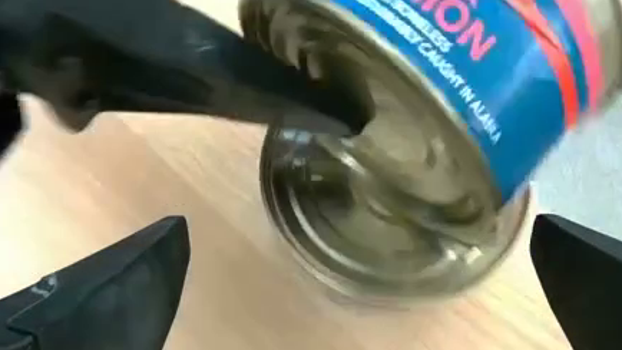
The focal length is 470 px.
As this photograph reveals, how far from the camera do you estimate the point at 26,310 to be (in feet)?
0.215

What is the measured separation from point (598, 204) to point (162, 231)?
1.390 m

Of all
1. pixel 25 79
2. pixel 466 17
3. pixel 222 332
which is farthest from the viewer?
pixel 222 332

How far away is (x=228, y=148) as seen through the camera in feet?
0.663

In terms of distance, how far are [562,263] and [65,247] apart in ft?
0.577

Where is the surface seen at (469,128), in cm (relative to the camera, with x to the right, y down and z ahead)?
(2.9, -0.9, 8.5)

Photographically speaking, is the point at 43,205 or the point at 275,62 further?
the point at 43,205

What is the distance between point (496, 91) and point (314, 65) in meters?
0.043

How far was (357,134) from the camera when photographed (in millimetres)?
119

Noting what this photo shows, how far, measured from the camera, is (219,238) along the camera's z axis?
0.610ft

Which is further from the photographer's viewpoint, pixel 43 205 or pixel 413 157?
pixel 43 205

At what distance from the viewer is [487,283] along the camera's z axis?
0.177 metres

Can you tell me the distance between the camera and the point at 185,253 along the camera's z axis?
106 millimetres

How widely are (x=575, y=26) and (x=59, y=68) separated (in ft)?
0.346

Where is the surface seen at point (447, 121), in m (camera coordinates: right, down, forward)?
(0.025, -0.010, 0.085)

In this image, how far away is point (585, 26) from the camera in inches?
3.43

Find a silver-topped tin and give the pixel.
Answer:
(371, 243)

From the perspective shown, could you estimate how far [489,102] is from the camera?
3.34 inches
